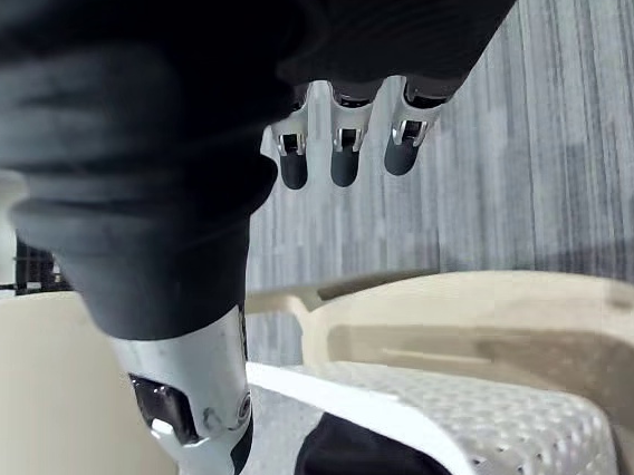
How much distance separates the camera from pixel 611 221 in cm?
50.5

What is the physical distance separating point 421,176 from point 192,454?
774mm

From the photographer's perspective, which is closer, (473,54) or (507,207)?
(473,54)

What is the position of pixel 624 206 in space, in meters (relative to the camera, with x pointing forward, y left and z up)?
(0.495, -0.440, 0.043)

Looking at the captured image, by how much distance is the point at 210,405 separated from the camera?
7.0 cm

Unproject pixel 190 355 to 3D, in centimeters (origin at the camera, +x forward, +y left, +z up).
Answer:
(6.2, 2.4, -2.2)

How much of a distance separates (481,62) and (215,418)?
2.586 ft

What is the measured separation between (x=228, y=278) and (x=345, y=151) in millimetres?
132

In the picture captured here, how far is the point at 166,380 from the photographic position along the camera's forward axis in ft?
0.20

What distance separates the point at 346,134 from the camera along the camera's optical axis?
0.17 meters

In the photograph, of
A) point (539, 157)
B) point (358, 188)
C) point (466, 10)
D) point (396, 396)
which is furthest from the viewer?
point (358, 188)

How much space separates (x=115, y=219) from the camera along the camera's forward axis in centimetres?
4.5

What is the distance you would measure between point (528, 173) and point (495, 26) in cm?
63.0

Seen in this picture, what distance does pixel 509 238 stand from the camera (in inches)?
24.27

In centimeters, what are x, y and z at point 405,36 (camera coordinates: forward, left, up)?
(5.7, -1.4, 3.2)

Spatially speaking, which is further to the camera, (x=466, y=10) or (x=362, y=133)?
(x=362, y=133)

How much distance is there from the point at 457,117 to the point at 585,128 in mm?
230

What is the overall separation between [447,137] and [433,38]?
73.9 cm

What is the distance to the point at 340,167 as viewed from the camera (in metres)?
0.19

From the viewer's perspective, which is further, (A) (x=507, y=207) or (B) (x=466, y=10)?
(A) (x=507, y=207)

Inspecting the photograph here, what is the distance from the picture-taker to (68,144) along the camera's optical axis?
1.56 inches

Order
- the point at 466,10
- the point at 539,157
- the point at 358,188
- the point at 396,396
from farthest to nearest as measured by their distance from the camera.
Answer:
the point at 358,188
the point at 539,157
the point at 396,396
the point at 466,10

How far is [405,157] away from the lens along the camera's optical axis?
181 mm
